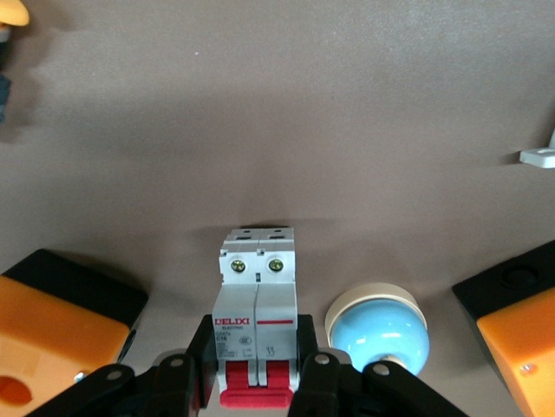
- is point 178,234 behind point 333,89 depth-wise
- Yes.
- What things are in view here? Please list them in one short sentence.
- There is a white circuit breaker with a red lever, a blue dome with a cream rim, black and orange gripper parts, a partly visible white piece at the right edge, and a yellow and dark item at the top left.
- Which has more distance from the camera: point 31,25 or point 478,281?
- Point 478,281 is the farther one.
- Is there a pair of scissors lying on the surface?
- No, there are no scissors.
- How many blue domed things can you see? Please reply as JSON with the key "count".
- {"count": 1}
- Estimate the camera's range to the breaker at pixel 257,313.
- Close to 0.142 meters.
